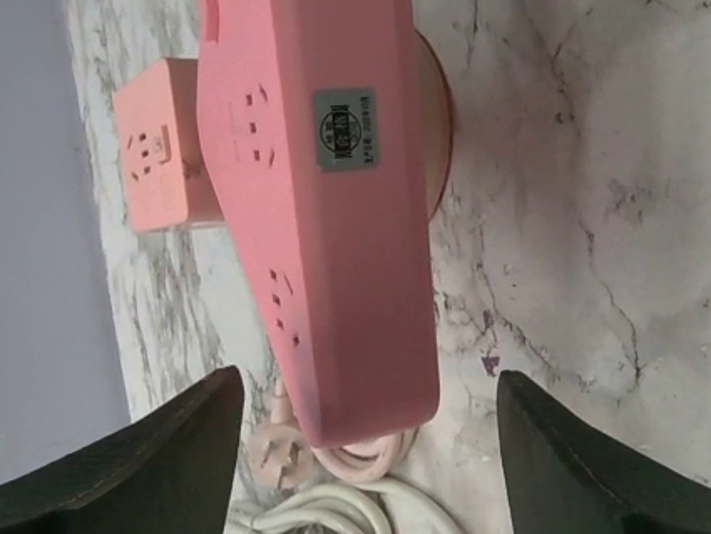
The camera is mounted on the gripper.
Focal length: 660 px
Input: How far should the end effector advance along its axis to be level with the pink socket cube at (164,174)? Reply in plain English.
Output: In the gripper's forward direction, the gap from the tips to the pink socket cube at (164,174) measures 111 mm.
Input: Relative to my gripper, is the pink socket cube at (164,174) on the left or the right? Reply in plain English.
Output: To line up with the pink socket cube at (164,174), the gripper must shift left.
